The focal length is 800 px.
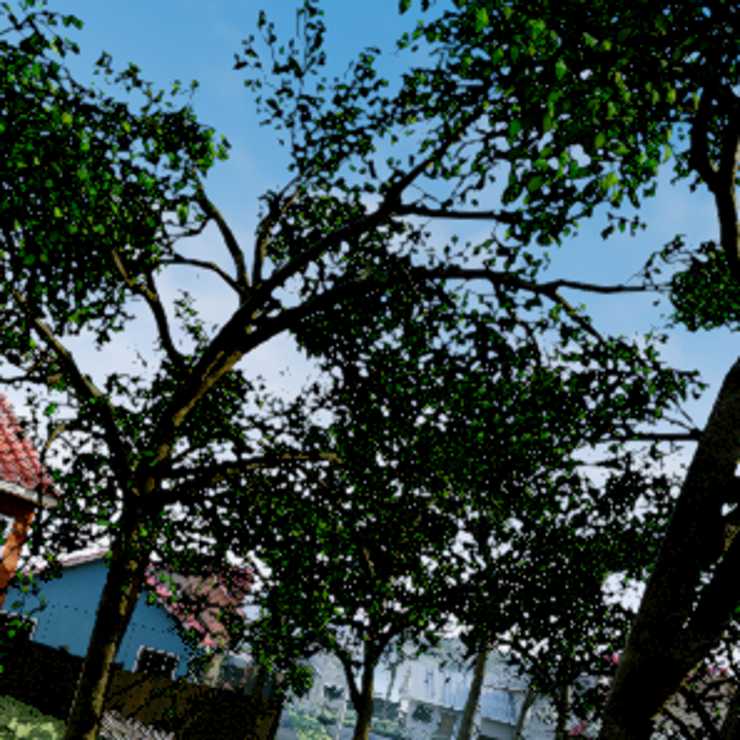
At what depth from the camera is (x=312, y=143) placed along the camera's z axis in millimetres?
14137

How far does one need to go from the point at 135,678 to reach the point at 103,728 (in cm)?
195

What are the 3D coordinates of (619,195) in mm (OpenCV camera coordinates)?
(2172, -1434, 7355)

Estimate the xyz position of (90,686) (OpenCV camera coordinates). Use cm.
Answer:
(-484, 552, 1300)

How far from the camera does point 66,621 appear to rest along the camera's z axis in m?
36.8

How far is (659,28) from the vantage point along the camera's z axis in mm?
7289

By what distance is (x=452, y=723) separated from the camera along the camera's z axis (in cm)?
7286

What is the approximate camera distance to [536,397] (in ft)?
34.0

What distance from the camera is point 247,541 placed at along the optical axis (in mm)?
11483

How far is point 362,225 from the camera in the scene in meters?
12.4

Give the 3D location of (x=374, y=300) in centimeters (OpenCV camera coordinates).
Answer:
(9, -128, 1719)

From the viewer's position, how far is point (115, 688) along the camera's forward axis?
24944 millimetres

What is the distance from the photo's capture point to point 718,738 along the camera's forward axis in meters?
10.9
